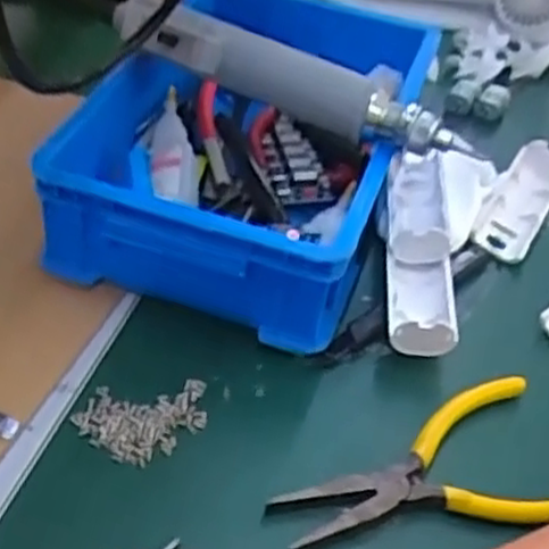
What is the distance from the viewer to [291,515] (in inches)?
14.87

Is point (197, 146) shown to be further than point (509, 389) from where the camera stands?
Yes

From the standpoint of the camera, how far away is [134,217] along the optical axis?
426 mm

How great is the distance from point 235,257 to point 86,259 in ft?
0.28

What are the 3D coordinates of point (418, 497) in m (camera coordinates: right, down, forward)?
(0.065, 0.101, 0.383)

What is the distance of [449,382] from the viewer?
446 millimetres

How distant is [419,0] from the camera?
77.6 cm

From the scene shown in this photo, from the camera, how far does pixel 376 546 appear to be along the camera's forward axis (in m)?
0.38

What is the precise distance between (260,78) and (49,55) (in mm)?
433

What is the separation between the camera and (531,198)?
0.57m

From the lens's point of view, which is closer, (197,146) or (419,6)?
(197,146)

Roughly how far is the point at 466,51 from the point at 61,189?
1.306ft

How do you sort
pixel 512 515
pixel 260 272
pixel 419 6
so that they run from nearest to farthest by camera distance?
1. pixel 512 515
2. pixel 260 272
3. pixel 419 6

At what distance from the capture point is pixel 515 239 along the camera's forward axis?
539mm

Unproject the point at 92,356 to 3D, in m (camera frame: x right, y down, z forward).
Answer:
(-0.093, 0.042, 0.434)

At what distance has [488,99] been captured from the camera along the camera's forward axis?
2.123 feet

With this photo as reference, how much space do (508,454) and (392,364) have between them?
0.08 m

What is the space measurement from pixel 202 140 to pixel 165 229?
0.432 feet

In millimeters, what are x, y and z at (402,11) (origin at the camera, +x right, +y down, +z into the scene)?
(109, -223, 796)

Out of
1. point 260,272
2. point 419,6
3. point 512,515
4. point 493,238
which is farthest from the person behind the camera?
point 419,6

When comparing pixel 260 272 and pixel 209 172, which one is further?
pixel 209 172

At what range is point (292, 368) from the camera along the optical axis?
43.5cm

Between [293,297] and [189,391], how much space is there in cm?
7.0
